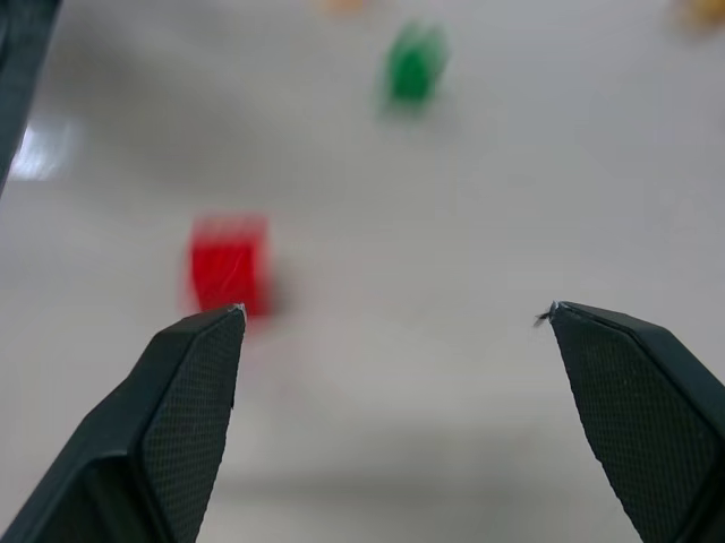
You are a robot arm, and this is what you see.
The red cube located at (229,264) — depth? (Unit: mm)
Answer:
172
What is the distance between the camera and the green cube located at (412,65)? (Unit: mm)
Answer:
286
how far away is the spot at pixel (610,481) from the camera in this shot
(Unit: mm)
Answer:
78
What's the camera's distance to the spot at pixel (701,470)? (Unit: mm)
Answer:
59
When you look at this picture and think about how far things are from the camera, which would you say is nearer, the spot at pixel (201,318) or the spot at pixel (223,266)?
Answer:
spot at pixel (201,318)
